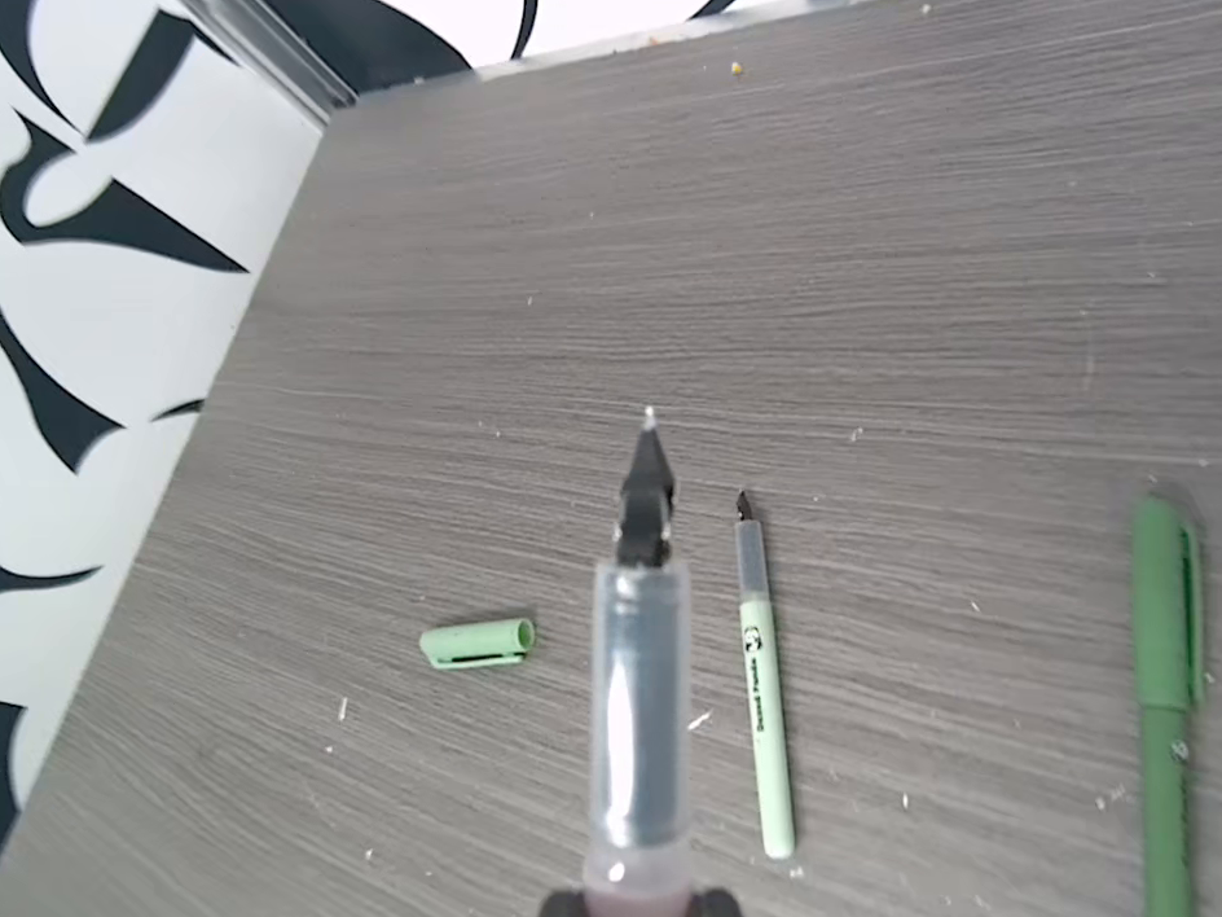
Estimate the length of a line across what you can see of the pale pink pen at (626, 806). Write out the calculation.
Real span ≈ 1.0 cm
Opposite edges: (589, 806), (688, 806)
Span in pixels = 688 − 589 = 99 px
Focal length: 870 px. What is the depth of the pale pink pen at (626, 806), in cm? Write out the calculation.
Depth = focal length × real span / span in pixels = 870 × 1.0 / 99 = 8.8 cm
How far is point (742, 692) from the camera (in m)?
0.321
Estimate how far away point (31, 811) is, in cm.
52.3
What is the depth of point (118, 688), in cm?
52.6
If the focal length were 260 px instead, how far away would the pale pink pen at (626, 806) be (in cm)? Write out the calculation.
Depth = focal length × real span / span in pixels = 260 × 1.0 / 99 = 2.6 cm
